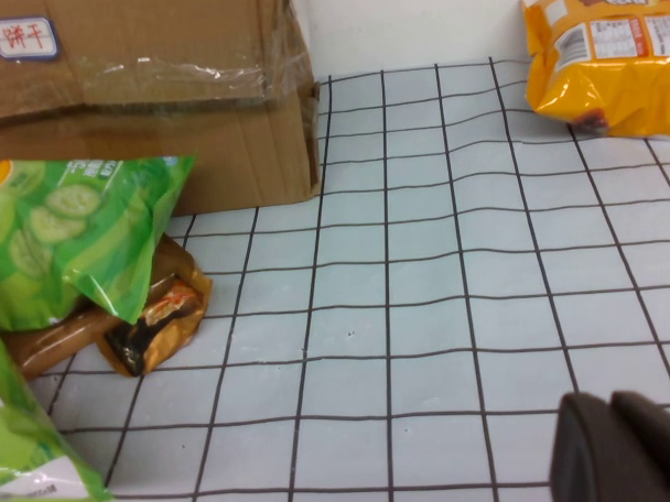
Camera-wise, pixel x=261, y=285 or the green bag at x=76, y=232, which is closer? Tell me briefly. Looks like the green bag at x=76, y=232.
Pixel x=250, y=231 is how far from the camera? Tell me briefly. Approximately 0.481 metres.
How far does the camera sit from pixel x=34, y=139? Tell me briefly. Maybe 0.447 metres.
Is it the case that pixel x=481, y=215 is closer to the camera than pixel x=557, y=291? No
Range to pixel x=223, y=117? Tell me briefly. Roughly 0.437 metres.
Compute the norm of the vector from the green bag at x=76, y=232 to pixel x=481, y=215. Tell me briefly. Just about 0.262 metres.
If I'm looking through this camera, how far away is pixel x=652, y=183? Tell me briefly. Maybe 0.469 metres.
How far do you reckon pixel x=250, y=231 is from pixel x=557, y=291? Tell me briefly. Around 0.213 metres.
